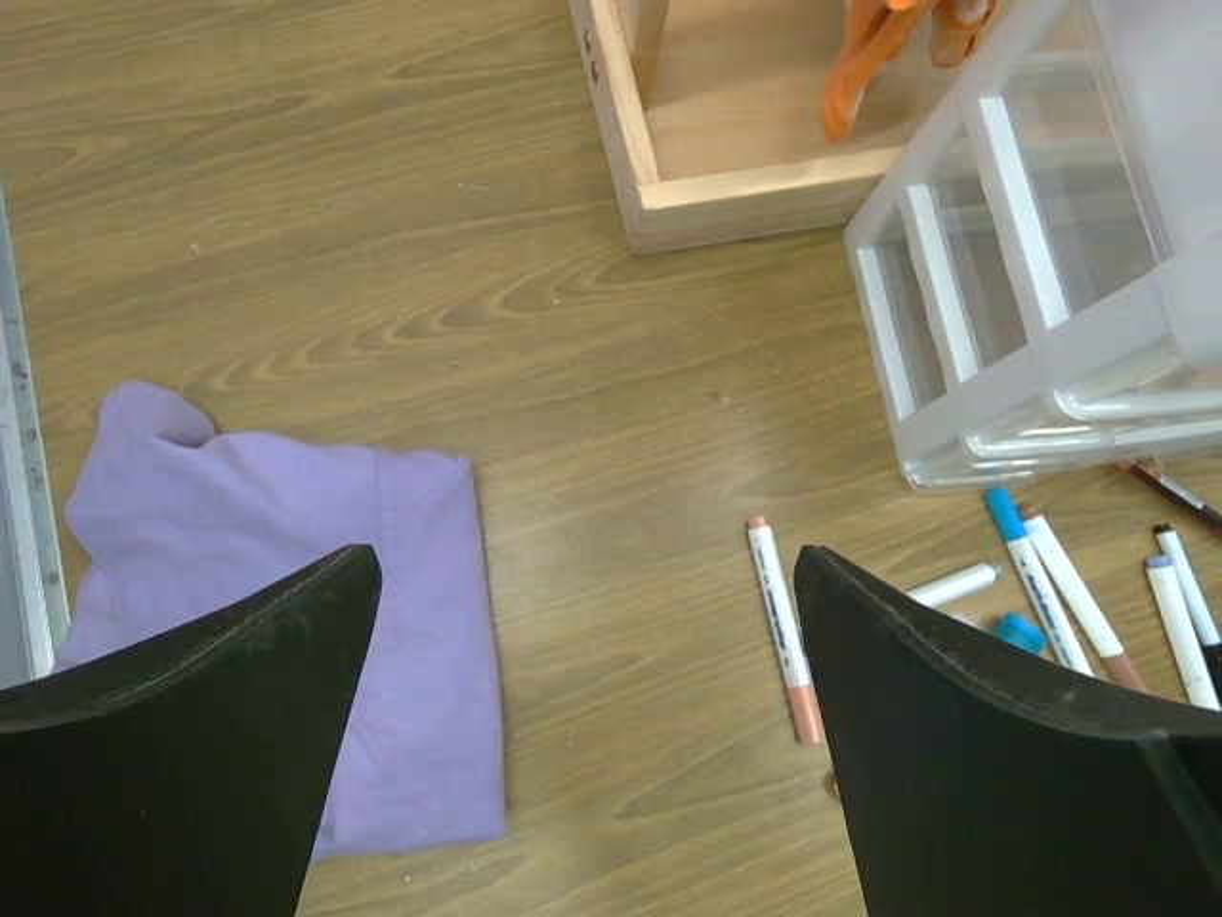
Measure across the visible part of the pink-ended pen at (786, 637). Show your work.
True span ≈ 12.3 cm
Edges: (756, 516), (814, 744)
Span in pixels = √((814 − 756)² + (744 − 516)²) = 235 px
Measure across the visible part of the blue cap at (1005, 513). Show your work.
True span ≈ 3.1 cm
Edges: (993, 490), (1018, 539)
Span in pixels = √((1018 − 993)² + (539 − 490)²) = 55 px
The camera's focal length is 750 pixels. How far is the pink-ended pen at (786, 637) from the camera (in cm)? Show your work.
Depth = focal length × true span ÷ span in pixels = 750 × 12.3 ÷ 235 = 39.3 cm
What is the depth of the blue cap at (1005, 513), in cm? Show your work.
Depth = focal length × true span ÷ span in pixels = 750 × 3.1 ÷ 55 = 42.3 cm
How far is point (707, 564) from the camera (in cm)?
41.2
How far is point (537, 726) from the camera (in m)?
0.386
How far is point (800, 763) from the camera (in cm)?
39.4
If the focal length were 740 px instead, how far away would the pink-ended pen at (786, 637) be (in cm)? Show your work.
Depth = focal length × true span ÷ span in pixels = 740 × 12.3 ÷ 235 = 38.7 cm
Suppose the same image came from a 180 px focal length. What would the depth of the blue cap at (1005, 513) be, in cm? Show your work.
Depth = focal length × true span ÷ span in pixels = 180 × 3.1 ÷ 55 = 10.1 cm
